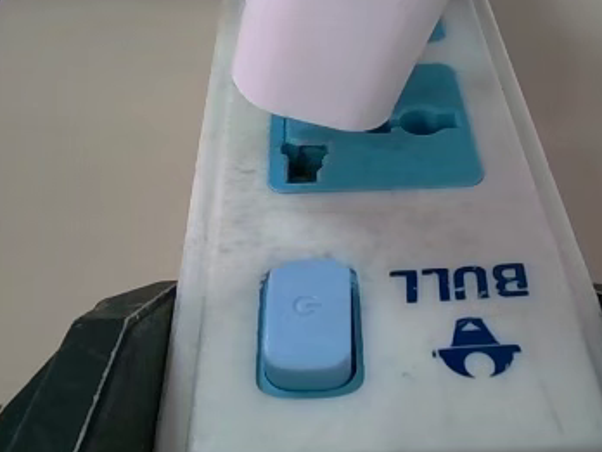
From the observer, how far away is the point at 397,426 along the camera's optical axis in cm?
7.4

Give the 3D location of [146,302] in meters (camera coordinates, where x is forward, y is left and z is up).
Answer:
(0.084, 0.019, -0.009)

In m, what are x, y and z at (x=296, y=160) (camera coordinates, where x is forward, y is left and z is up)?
(0.107, 0.001, 0.010)

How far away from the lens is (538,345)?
79 millimetres

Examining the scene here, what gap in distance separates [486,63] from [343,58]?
0.162ft

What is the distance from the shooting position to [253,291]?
8.8 centimetres

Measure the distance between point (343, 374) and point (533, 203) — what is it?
3.9 cm

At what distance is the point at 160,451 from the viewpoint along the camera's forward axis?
75 millimetres

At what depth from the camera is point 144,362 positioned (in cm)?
7.7

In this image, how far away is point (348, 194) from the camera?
0.324ft

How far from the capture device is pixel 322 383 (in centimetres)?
7.8

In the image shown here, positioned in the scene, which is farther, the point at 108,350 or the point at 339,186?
the point at 339,186

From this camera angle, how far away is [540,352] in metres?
0.08

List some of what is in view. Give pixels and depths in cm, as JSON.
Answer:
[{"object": "blue socket", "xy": [377, 144], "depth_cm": 10.5}, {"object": "switch", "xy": [307, 329], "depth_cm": 8.0}]
